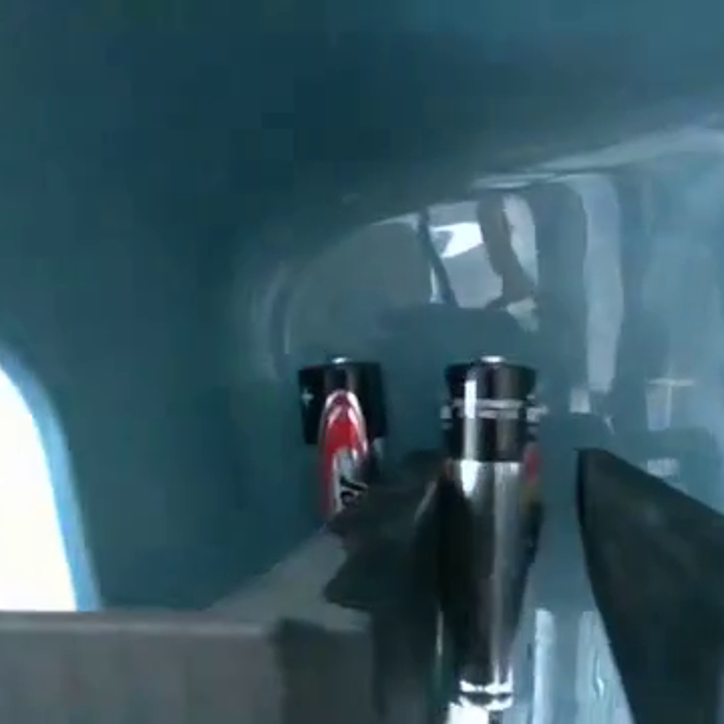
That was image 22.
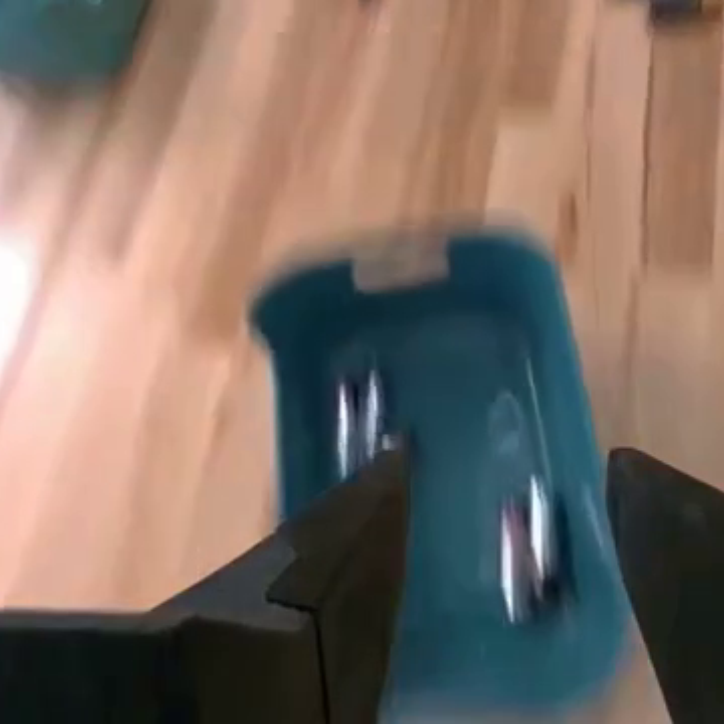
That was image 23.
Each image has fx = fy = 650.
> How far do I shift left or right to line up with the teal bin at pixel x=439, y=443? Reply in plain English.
Compared with the fingertips, the teal bin at pixel x=439, y=443 sits off to the side by 2 cm to the left.
